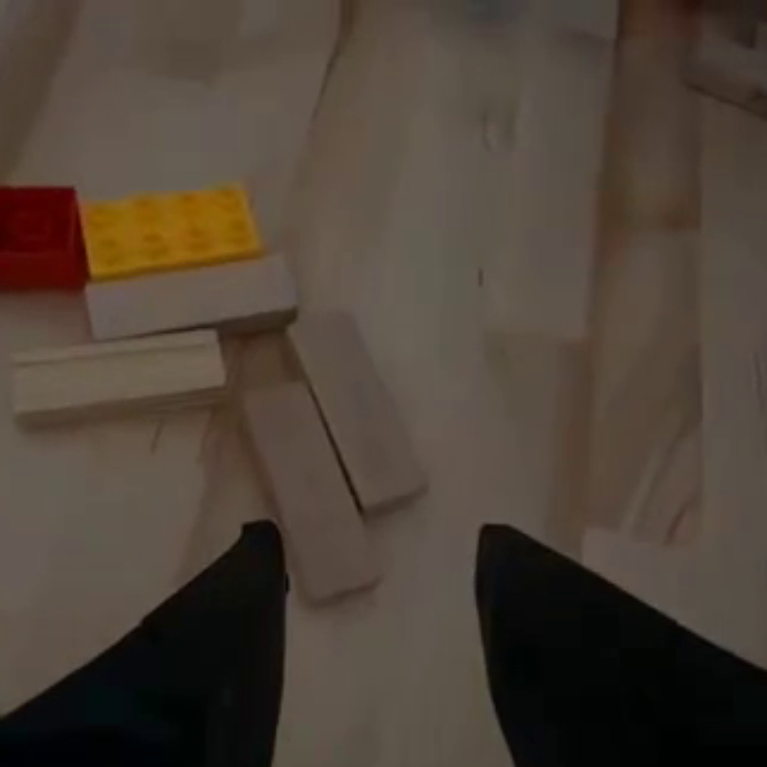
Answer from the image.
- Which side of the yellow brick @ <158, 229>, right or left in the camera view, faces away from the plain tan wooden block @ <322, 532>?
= left
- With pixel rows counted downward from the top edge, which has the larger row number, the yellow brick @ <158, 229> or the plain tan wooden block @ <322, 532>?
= the plain tan wooden block
